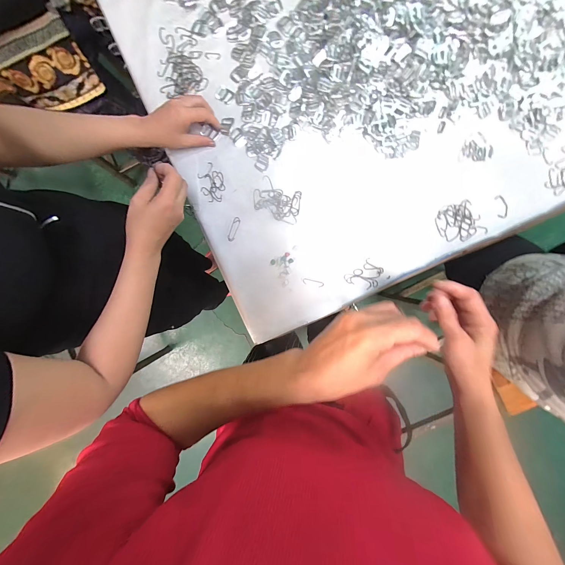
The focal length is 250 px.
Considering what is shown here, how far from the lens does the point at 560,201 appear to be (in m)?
0.459

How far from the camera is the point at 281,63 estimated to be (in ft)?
1.541

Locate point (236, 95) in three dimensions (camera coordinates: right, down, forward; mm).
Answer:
(-89, -357, 475)

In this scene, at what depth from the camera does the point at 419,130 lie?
1.524 ft

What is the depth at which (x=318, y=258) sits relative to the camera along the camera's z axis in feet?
1.572

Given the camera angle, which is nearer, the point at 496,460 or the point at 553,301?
the point at 496,460

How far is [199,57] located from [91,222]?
0.373 metres

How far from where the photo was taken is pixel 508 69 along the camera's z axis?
0.449m

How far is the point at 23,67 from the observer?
0.564 meters

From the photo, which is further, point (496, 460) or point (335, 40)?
point (335, 40)

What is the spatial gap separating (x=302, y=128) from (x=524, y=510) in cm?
60.4

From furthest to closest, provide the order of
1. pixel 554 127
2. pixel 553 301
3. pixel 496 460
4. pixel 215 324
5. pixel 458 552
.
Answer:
pixel 215 324 → pixel 554 127 → pixel 553 301 → pixel 496 460 → pixel 458 552

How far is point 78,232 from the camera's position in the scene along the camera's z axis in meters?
0.395

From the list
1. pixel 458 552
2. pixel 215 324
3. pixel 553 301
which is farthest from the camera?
pixel 215 324

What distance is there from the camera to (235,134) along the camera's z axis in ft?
1.569

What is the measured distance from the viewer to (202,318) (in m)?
1.294

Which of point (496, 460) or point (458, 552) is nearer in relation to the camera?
point (458, 552)

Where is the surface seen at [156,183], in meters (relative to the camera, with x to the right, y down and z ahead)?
(-0.178, -0.139, 0.350)

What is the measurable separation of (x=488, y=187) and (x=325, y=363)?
1.628 feet

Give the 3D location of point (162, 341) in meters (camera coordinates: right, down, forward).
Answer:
(-0.639, 0.315, 1.333)

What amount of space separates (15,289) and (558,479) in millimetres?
2597

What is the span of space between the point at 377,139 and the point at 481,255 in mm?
458

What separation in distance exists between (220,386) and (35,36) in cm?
86.6
